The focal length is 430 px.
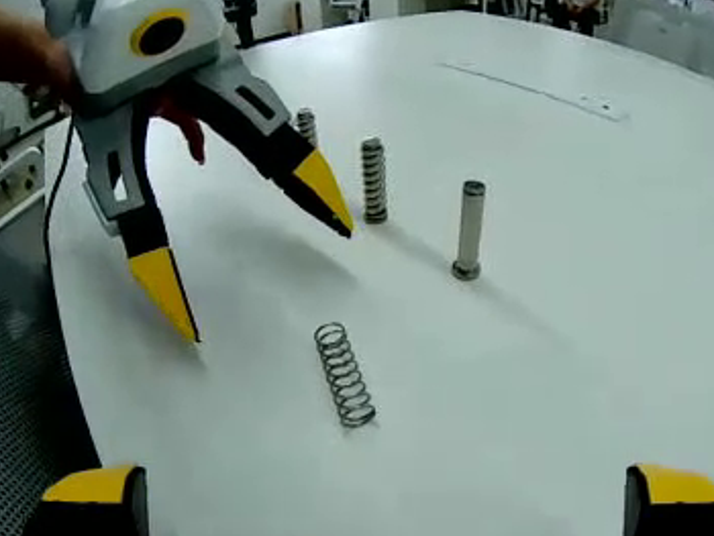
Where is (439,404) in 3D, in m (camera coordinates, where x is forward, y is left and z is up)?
(0.183, -0.036, -0.061)

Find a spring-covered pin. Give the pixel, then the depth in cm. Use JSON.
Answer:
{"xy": [376, 182], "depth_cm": 27.3}

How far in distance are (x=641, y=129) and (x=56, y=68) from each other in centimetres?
55.7

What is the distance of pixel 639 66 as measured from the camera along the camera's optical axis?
672 mm

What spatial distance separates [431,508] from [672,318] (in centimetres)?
17.6

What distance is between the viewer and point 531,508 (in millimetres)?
140

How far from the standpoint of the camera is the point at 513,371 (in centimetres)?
19.2

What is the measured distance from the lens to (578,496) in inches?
5.50

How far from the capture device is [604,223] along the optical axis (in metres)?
0.274

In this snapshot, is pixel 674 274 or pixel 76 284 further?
pixel 76 284

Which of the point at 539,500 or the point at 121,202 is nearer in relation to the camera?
the point at 539,500

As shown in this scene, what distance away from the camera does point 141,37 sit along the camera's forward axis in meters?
0.150

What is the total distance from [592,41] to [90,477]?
1151mm

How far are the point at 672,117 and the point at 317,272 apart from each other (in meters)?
0.533

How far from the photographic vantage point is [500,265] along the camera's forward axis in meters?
0.249

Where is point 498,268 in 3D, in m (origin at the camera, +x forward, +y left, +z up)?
(0.248, -0.084, 0.000)

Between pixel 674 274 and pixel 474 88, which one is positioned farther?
pixel 474 88

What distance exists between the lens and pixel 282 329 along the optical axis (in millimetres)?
226
